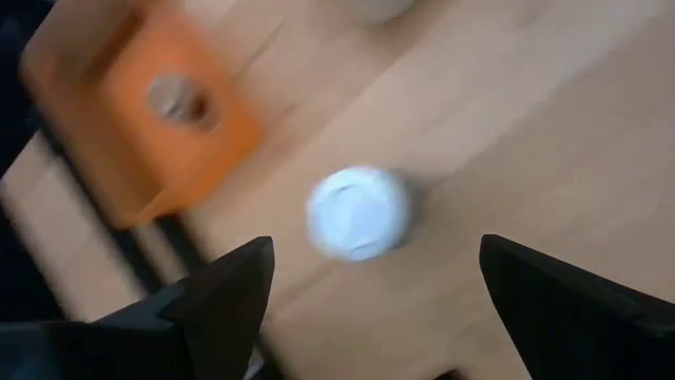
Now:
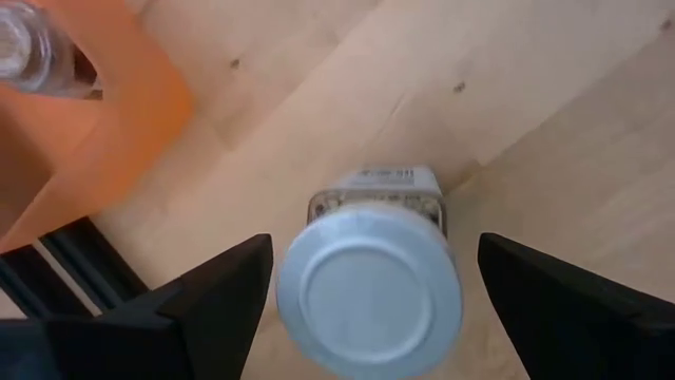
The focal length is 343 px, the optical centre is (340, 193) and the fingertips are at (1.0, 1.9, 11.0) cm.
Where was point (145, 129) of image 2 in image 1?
[230, 147]
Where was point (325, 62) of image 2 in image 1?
[349, 109]
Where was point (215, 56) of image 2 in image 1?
[279, 103]
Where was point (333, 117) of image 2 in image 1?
[352, 145]
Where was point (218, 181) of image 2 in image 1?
[270, 187]
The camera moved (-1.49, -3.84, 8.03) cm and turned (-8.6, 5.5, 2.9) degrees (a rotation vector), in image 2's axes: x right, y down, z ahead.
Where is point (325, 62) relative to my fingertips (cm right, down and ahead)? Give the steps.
Match in image 1: (349, 109)
Lens distortion: small
Corrected for the turn = (349, 109) rotated by (8.6, -5.5, -2.9) degrees = (310, 52)
Disparity in x = 310 − 325 = -15 px
Pixels from centre = 310 − 340 = -30 px
Depth = (focal length × move right − pixels from centre × move ahead) ÷ disparity = (343 × (-1.49) − (-30) × 8.03) ÷ (-15) = (-511.07 − (-240.9)) ÷ (-15) = -270.17 ÷ (-15) = 18.0 cm
Right of the camera = (x − centre x) × depth ÷ focal length = (325 − 340) × 18.0 ÷ 343 = -0.8 cm
Down from the camera = (y − centre y) × depth ÷ focal length = (62 − 193) × 18.0 ÷ 343 = -6.9 cm
Offset = (right, down, depth) − fingertips = (-0.8, -6.9, 18.0) − (1.0, 1.9, 11.0) = (-1.8, -8.8, 7.0) cm
Between the fingers? no
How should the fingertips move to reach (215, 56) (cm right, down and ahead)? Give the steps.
Match in image 1: (279, 103)
Lens distortion: small
Corrected for the turn = (279, 103) rotated by (8.6, -5.5, -2.9) degrees = (234, 47)
Disparity in x = 234 − 215 = 19 px
Pixels from centre = 234 − 340 = -106 px
Depth = (focal length × move right − pixels from centre × move ahead) ÷ disparity = (343 × (-1.49) − (-106) × 8.03) ÷ 19 = (-511.07 − (-851.18)) ÷ 19 = 340.11 ÷ 19 = 17.9 cm
Right of the camera = (x − centre x) × depth ÷ focal length = (215 − 340) × 17.9 ÷ 343 = -6.5 cm
Down from the camera = (y − centre y) × depth ÷ focal length = (56 − 193) × 17.9 ÷ 343 = -7.1 cm
Offset = (right, down, depth) − fingertips = (-6.5, -7.1, 17.9) − (1.0, 1.9, 11.0) = (-7.5, -9.0, 6.9) cm
Between the fingers? no
